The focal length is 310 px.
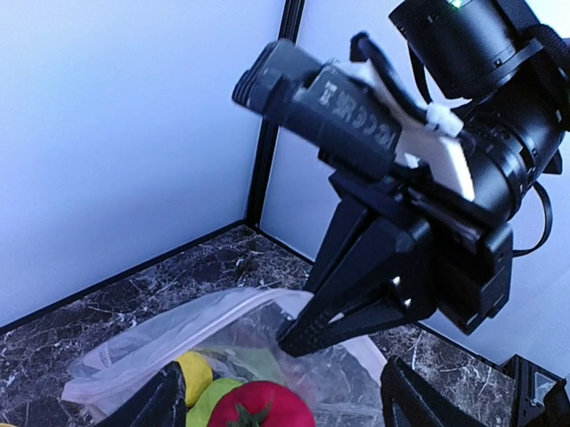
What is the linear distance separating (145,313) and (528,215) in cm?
67.7

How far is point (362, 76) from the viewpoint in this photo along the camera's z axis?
0.079 m

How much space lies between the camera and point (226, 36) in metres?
0.492

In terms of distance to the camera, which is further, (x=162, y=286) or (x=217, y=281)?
(x=217, y=281)

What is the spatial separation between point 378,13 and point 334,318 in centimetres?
58.4

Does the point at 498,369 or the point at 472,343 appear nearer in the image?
the point at 498,369

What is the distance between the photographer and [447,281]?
11.8 centimetres

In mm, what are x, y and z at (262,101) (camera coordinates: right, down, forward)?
(-4, -30, 77)

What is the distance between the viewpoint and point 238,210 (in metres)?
0.749

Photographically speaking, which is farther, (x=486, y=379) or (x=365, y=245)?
(x=486, y=379)

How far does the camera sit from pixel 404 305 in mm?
131

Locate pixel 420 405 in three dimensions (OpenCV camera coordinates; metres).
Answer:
(0.037, 0.049, 0.062)

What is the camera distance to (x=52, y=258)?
1.296 ft

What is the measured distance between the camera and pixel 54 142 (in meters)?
0.337

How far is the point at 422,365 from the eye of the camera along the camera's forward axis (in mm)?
442

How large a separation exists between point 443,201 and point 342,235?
0.048 metres

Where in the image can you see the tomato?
[263,407]

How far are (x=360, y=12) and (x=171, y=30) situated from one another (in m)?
0.366
